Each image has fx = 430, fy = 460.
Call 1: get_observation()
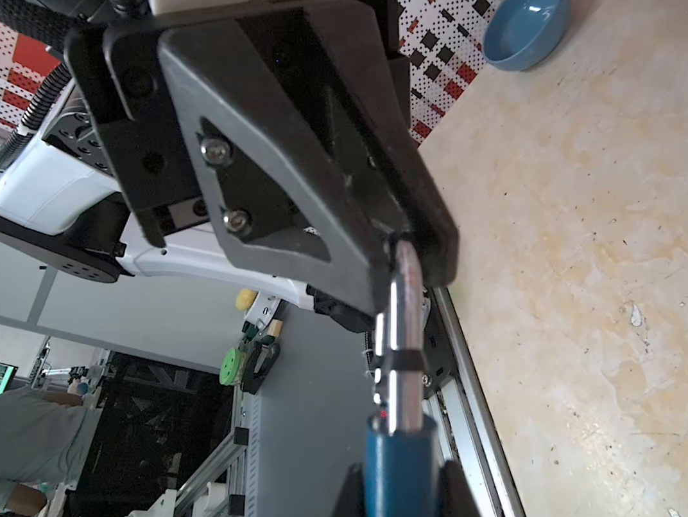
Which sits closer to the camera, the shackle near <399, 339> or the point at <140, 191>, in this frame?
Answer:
the shackle near <399, 339>
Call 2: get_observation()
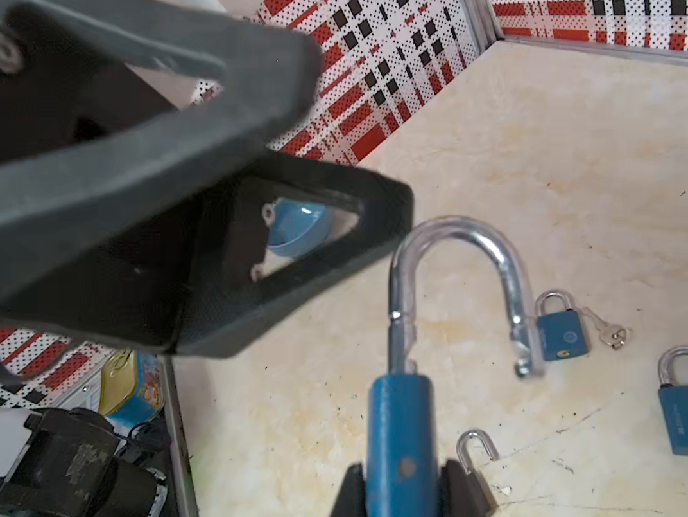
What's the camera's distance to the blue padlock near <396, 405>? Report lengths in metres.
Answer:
0.078 m
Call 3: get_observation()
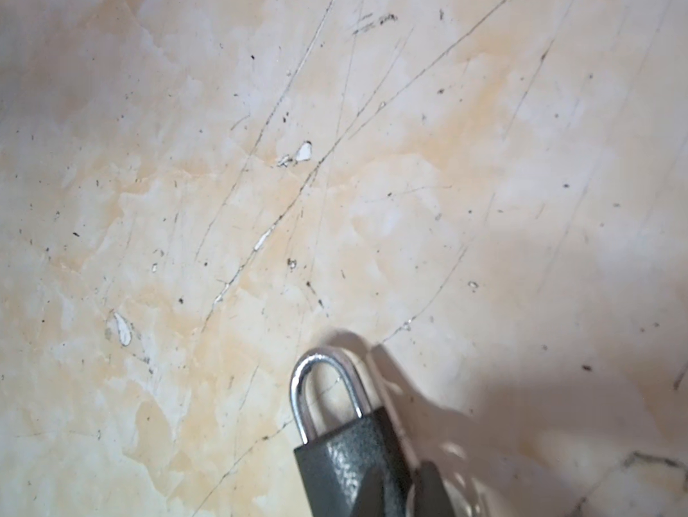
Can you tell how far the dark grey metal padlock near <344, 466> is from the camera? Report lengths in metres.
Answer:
0.118 m
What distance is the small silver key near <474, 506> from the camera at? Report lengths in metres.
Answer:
0.109 m
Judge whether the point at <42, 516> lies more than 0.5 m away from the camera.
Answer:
no
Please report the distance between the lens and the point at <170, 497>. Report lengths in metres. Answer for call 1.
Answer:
0.952 m
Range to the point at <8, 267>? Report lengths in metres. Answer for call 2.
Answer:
0.082 m
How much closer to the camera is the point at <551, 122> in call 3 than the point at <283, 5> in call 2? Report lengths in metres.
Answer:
0.529 m
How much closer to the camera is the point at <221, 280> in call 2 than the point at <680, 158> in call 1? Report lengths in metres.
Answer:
0.189 m
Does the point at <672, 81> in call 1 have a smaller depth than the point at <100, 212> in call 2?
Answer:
no
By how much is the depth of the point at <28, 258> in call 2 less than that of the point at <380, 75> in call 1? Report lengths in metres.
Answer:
0.027 m
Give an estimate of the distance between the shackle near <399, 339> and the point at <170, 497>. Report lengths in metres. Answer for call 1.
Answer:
1.047 m
